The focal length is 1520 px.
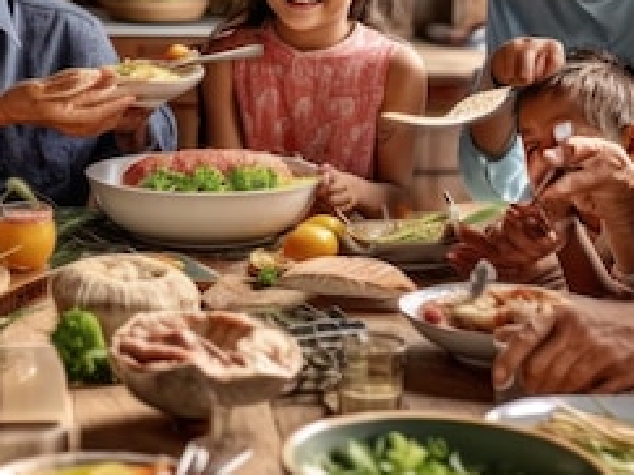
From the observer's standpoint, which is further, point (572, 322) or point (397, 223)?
point (397, 223)

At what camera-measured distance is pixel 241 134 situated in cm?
328

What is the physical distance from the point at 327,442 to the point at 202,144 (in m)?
1.86

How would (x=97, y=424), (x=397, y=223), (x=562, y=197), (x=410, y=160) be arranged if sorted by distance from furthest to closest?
(x=410, y=160)
(x=397, y=223)
(x=562, y=197)
(x=97, y=424)

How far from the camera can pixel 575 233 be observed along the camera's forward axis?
2303 mm

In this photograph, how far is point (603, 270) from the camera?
2309mm

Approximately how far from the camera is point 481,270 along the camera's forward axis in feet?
6.52

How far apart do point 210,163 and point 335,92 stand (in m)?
0.66

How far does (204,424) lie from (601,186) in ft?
2.52

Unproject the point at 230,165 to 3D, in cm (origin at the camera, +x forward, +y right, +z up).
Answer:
(262, -15, 12)

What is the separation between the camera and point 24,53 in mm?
3034

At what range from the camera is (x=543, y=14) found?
3142 mm

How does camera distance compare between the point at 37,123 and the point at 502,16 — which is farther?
the point at 502,16

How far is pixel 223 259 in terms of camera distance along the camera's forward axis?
244 cm

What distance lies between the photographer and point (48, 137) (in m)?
2.99

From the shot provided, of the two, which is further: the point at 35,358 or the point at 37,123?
the point at 37,123

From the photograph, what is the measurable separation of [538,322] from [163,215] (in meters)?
0.86

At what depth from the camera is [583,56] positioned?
9.17ft

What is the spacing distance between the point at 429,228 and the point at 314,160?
2.36ft

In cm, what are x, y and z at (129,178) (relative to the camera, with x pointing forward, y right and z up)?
(263, -33, 10)

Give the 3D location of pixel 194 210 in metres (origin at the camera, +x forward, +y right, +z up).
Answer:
(2.42, -0.20, 0.04)

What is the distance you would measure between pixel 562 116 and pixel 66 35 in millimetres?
1073

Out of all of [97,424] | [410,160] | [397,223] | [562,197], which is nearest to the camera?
[97,424]
